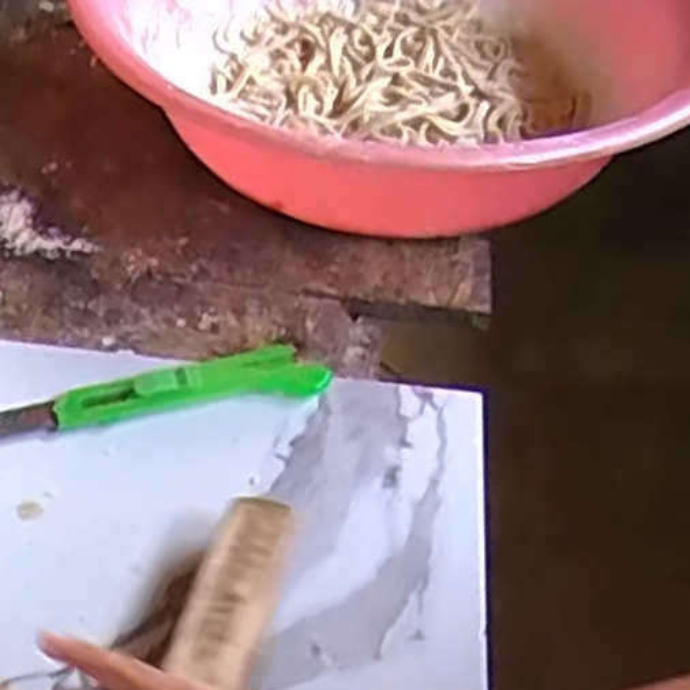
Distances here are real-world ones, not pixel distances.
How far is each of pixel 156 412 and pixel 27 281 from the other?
0.139 m

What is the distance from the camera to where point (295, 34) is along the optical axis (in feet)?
2.553

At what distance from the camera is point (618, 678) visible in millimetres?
1905

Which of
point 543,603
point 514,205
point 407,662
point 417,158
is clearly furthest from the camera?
point 543,603

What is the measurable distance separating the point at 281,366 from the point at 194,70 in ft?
0.926

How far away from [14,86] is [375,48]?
10.35 inches

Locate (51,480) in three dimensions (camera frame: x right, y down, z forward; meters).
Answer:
(-0.145, 0.067, 0.506)

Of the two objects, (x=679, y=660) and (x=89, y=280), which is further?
(x=679, y=660)

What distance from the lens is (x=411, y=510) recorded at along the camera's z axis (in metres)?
0.516

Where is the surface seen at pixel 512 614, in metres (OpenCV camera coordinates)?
(0.297, 0.481, 1.888)

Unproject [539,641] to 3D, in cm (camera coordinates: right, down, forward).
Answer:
(34.6, 53.1, 189.7)

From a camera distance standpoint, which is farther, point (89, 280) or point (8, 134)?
point (8, 134)

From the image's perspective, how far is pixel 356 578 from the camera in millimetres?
488

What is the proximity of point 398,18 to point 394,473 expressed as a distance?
425 mm

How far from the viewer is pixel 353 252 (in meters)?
0.642

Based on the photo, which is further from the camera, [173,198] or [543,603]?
[543,603]

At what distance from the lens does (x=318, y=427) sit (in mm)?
539

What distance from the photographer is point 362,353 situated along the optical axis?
61.4 cm

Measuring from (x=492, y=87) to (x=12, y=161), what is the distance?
335mm

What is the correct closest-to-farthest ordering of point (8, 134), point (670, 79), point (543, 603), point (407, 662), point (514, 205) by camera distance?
point (407, 662)
point (514, 205)
point (8, 134)
point (670, 79)
point (543, 603)

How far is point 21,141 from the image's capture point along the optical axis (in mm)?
689

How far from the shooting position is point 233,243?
0.643 metres

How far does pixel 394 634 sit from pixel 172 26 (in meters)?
0.462
